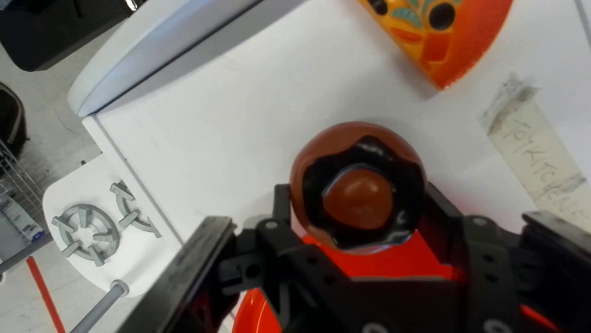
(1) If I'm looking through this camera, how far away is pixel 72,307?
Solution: 56.7in
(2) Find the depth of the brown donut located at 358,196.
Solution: 5.7in
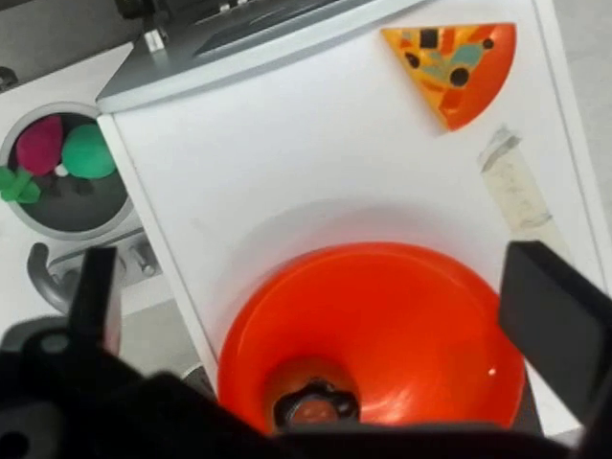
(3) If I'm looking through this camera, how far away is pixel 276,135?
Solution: 16.0in
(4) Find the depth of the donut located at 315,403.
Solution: 17.2in
